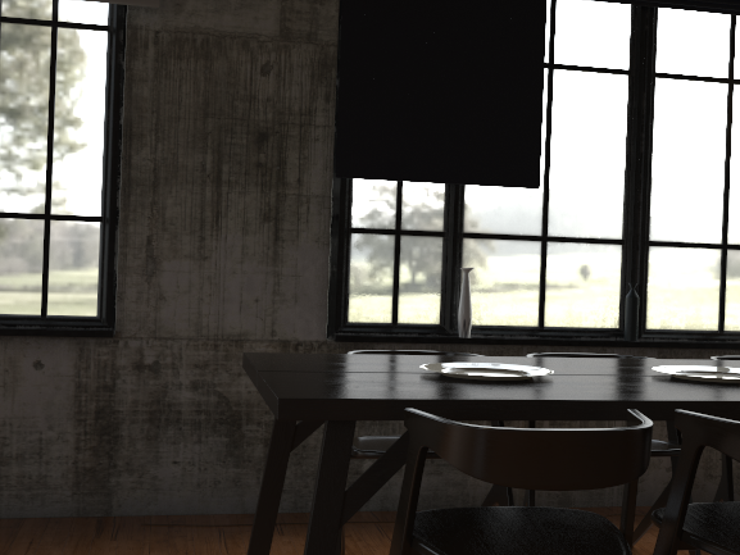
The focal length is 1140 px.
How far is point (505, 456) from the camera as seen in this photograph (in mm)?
3141

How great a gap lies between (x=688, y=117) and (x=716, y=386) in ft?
9.94

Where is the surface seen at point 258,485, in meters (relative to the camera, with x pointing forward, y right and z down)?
(6.39, -0.61, 1.15)

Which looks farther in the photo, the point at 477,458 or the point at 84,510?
the point at 84,510

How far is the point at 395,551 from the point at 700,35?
4.55m

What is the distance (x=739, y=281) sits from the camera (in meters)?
6.98

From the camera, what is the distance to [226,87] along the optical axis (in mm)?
6305

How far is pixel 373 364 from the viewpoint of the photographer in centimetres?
475

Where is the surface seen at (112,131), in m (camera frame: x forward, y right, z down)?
(6.27, -1.39, -0.79)

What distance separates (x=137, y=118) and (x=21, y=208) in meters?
0.78

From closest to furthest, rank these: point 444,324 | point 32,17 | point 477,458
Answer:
point 477,458
point 32,17
point 444,324

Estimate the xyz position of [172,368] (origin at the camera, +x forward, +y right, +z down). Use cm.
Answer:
(629, -107, 49)

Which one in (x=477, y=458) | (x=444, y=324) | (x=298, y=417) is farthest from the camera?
(x=444, y=324)

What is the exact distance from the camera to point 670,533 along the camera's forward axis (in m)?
3.66

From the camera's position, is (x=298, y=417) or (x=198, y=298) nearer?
(x=298, y=417)

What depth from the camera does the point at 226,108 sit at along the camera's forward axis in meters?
6.31

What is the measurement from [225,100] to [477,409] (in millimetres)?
3190

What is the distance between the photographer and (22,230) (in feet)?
20.5

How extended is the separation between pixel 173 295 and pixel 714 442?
11.7ft

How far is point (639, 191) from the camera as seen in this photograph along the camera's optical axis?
6825mm

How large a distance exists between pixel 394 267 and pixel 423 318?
0.35 meters

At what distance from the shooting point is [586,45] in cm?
677

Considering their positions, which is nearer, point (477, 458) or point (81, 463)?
point (477, 458)
